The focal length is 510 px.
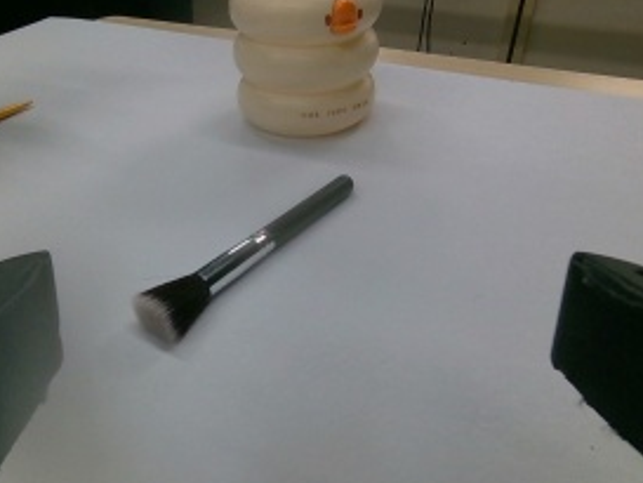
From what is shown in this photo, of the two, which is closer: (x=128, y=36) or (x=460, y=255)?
(x=460, y=255)

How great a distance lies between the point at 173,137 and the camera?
0.367 metres

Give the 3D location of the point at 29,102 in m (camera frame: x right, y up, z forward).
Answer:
(-0.253, 0.121, 0.413)

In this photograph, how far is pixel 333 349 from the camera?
21.5cm

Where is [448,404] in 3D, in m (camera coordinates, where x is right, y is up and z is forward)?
(0.046, -0.060, 0.197)

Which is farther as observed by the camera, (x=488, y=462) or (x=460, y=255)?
(x=460, y=255)

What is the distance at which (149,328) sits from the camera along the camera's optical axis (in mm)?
220

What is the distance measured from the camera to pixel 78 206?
29.6 cm

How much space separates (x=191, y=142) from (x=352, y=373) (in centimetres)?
22.4

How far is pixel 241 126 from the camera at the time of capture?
38.3cm

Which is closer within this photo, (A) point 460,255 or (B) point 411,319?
(B) point 411,319

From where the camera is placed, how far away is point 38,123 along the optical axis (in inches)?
15.27

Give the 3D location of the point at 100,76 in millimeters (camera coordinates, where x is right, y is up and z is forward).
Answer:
(-215, 161, 472)

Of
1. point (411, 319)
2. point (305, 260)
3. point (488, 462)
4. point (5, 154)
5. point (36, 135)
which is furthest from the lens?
point (36, 135)

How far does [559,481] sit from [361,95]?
0.263m

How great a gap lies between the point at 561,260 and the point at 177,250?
0.628ft

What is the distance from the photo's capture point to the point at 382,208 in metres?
0.297

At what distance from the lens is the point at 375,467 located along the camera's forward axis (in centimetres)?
17.6

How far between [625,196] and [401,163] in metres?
0.124

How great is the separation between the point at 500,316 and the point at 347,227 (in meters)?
0.090

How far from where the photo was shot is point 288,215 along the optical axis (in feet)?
0.901

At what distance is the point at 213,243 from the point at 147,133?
0.503ft

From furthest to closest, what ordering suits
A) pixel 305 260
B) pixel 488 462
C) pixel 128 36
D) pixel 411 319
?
pixel 128 36 → pixel 305 260 → pixel 411 319 → pixel 488 462
